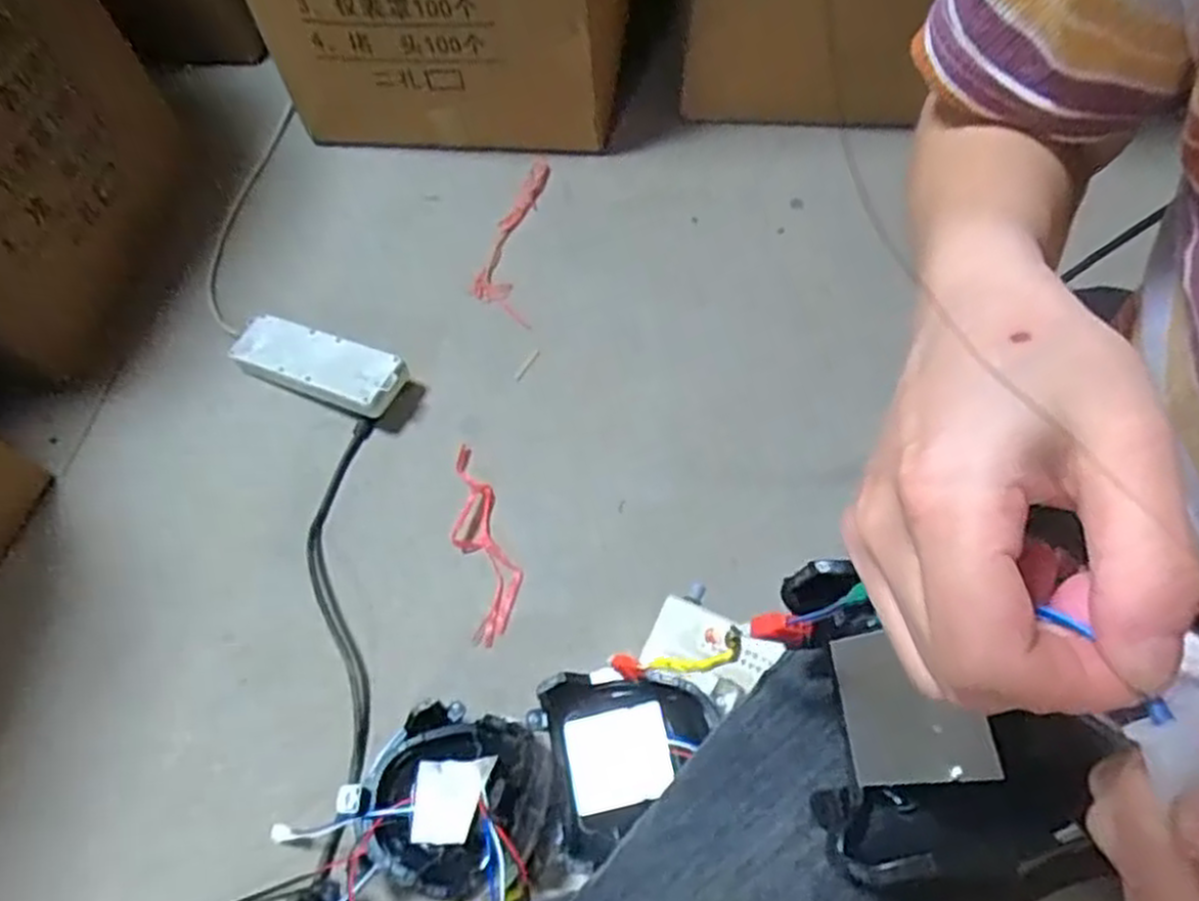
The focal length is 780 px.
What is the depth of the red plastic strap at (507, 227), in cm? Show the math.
Edge pixels: (541, 160), (517, 322)
True span ≈ 22.0 cm
Apparent span = √((541 − 517)² + (322 − 160)²) = 164 px
Distance from the camera = focal length × true span / apparent span = 780 × 22.0 / 164 = 104.6 cm
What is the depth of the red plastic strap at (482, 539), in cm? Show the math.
Edge pixels: (460, 446), (504, 632)
True span ≈ 20.9 cm
Apparent span = √((504 − 460)² + (632 − 446)²) = 191 px
Distance from the camera = focal length × true span / apparent span = 780 × 20.9 / 191 = 85.4 cm
